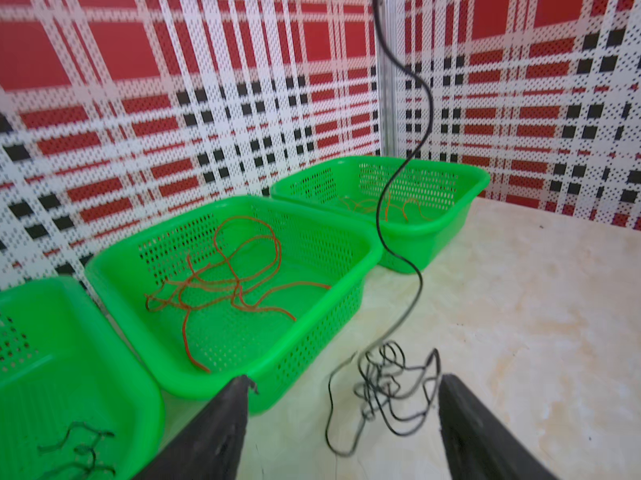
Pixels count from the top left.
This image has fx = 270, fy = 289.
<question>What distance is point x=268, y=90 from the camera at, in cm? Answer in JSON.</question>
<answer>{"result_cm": 57.6}</answer>
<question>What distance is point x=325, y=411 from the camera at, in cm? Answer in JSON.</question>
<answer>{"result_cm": 26.6}</answer>
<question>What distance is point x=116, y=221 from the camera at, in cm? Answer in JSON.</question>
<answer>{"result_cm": 49.7}</answer>
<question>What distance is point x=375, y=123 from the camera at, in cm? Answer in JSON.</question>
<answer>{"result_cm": 77.3}</answer>
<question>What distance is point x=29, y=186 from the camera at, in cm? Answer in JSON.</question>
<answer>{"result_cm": 42.1}</answer>
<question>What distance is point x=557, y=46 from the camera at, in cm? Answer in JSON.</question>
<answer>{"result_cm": 44.2}</answer>
